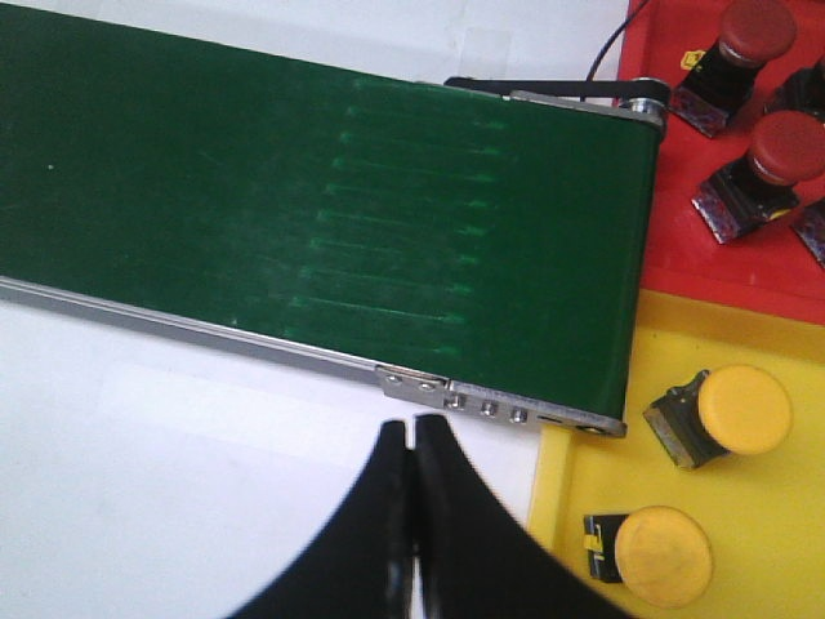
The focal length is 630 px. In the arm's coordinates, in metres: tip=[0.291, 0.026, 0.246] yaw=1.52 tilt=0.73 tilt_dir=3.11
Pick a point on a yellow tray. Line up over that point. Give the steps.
Yellow tray: at (757, 506)
Going straight down, the gripper lands at: (428, 512)
Gap right in the picture ~ 0.167 m
Gap up in the picture ~ 0.004 m
Picture right, in the arm's axes = (cos(yaw), sin(yaw)) = (cos(1.52), sin(1.52)) = (0.051, 0.999)
Picture up, in the arm's axes = (-sin(yaw), cos(yaw)) = (-0.999, 0.051)
Move = gap right * picture right + gap up * picture up = 0.167 * (0.051, 0.999) + 0.004 * (-0.999, 0.051) = (0.005, 0.167) m
Target = tip + move = (0.291, 0.026) + (0.005, 0.167) = (0.296, 0.193) m
Length of the move = sqrt(0.005**2 + 0.167**2) = 0.167 m
Lined up before the move (within 0.02 m)? 0.167 >= 0.02, so no
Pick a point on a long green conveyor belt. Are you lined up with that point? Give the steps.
Long green conveyor belt: at (391, 226)
Going straight down, the gripper lands at: (428, 512)
Gap right in the picture ~ -0.015 m
Gap up in the picture ~ 0.130 m
Picture right, in the arm's axes = (cos(yaw), sin(yaw)) = (cos(1.52), sin(1.52)) = (0.051, 0.999)
Picture up, in the arm's axes = (-sin(yaw), cos(yaw)) = (-0.999, 0.051)
Move = gap right * picture right + gap up * picture up = -0.015 * (0.051, 0.999) + 0.130 * (-0.999, 0.051) = (-0.131, -0.008) m
Target = tip + move = (0.291, 0.026) + (-0.131, -0.008) = (0.160, 0.018) m
Length of the move = sqrt((-0.131)**2 + (-0.008)**2) = 0.131 m
Lined up (within 0.02 m)? 0.131 >= 0.02, so no
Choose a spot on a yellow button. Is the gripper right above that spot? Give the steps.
Yellow button: at (745, 415)
Going straight down, the gripper lands at: (428, 512)
Gap right in the picture ~ 0.133 m
Gap up in the picture ~ 0.036 m
Picture right, in the arm's axes = (cos(yaw), sin(yaw)) = (cos(1.52), sin(1.52)) = (0.051, 0.999)
Picture up, in the arm's axes = (-sin(yaw), cos(yaw)) = (-0.999, 0.051)
Move = gap right * picture right + gap up * picture up = 0.133 * (0.051, 0.999) + 0.036 * (-0.999, 0.051) = (-0.029, 0.135) m
Target = tip + move = (0.291, 0.026) + (-0.029, 0.135) = (0.262, 0.161) m
Length of the move = sqrt((-0.029)**2 + 0.135**2) = 0.138 m
Lined up (within 0.02 m)? 0.138 >= 0.02, so no
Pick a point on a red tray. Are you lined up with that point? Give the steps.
Red tray: at (766, 274)
Going straight down, the gripper lands at: (428, 512)
Gap right in the picture ~ 0.194 m
Gap up in the picture ~ 0.128 m
Picture right, in the arm's axes = (cos(yaw), sin(yaw)) = (cos(1.52), sin(1.52)) = (0.051, 0.999)
Picture up, in the arm's axes = (-sin(yaw), cos(yaw)) = (-0.999, 0.051)
Move = gap right * picture right + gap up * picture up = 0.194 * (0.051, 0.999) + 0.128 * (-0.999, 0.051) = (-0.118, 0.200) m
Target = tip + move = (0.291, 0.026) + (-0.118, 0.200) = (0.173, 0.226) m
Length of the move = sqrt((-0.118)**2 + 0.200**2) = 0.232 m
Lined up (within 0.02 m)? 0.232 >= 0.02, so no
